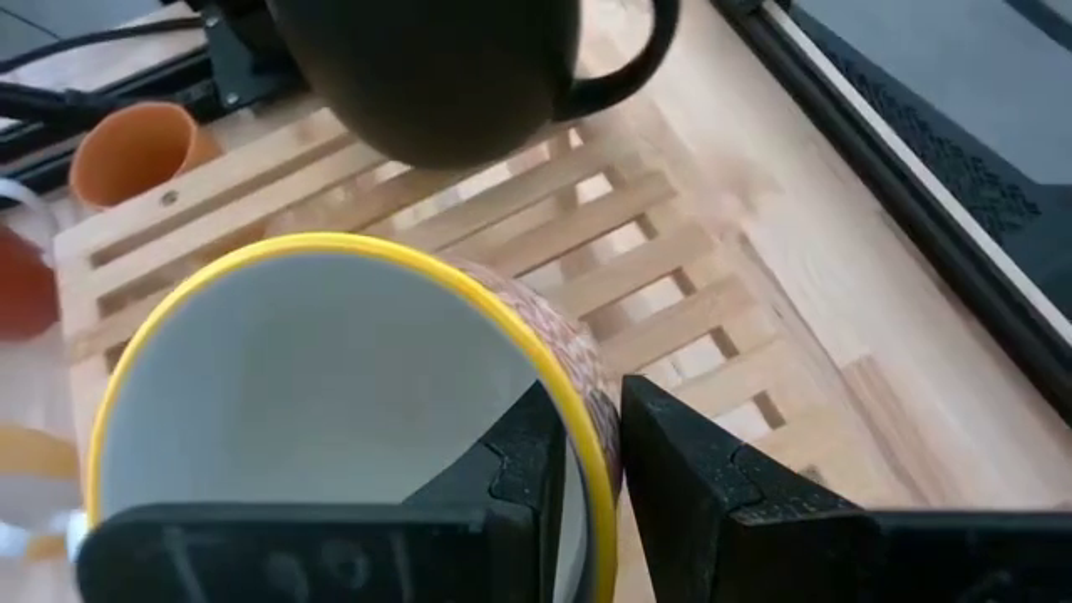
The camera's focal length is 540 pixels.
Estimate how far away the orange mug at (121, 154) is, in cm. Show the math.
True size ≈ 9.0 cm
Opposite edges: (70, 179), (195, 120)
Size in pixels = sqrt((195 - 70)^2 + (179 - 120)^2) = 138 px
Depth = focal length * true size / size in pixels = 540 * 9.0 / 138 = 35.2 cm
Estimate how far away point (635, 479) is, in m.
0.091
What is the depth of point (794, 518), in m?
0.045
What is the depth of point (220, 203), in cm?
24.5
